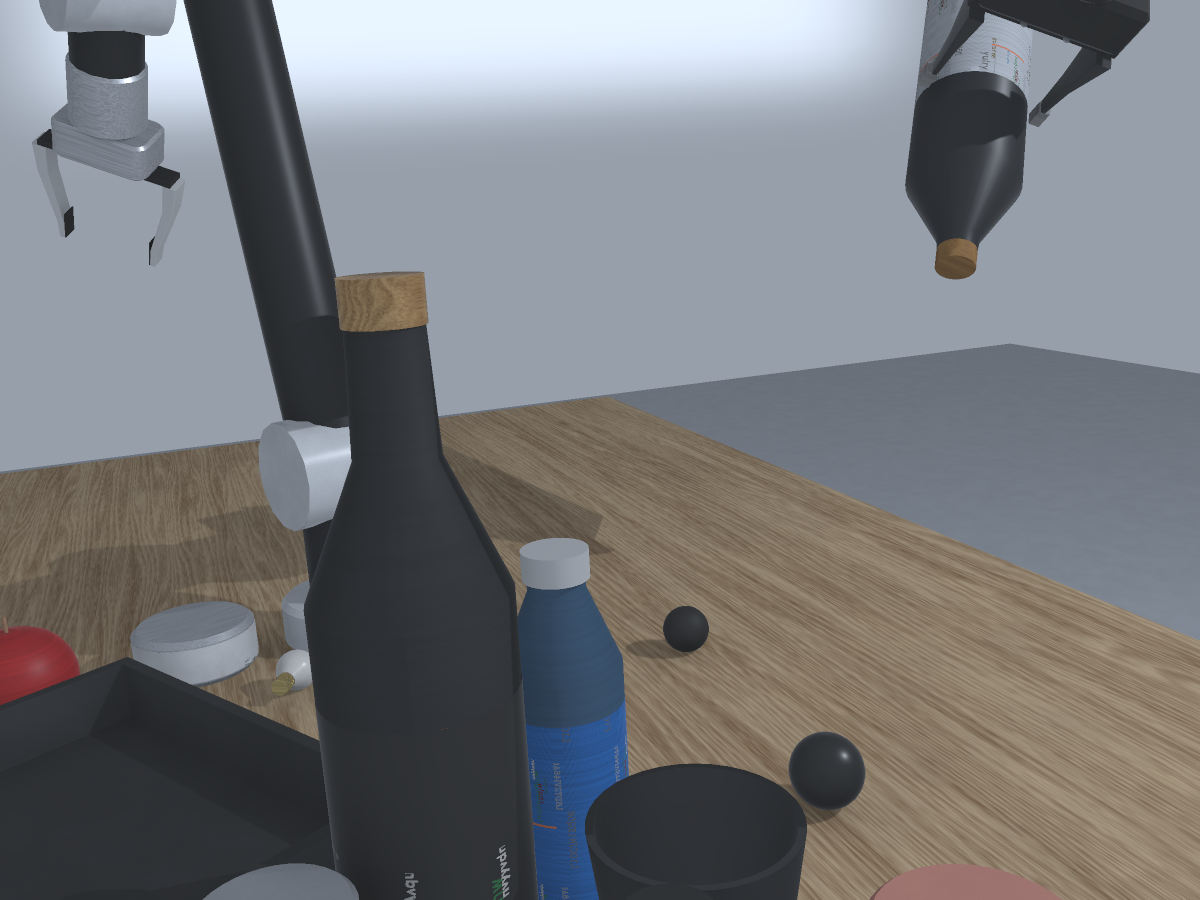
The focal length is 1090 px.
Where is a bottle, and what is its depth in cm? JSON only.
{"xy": [567, 711], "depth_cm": 45.9}
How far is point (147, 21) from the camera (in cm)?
90.5
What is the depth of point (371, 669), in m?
0.36
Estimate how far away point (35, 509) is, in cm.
123.9
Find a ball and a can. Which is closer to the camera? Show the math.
Ball: pixel (827, 770), depth ≈ 55.7 cm
Can: pixel (198, 641), depth ≈ 75.3 cm
Depths: 55.7 < 75.3
Closer to the camera: ball
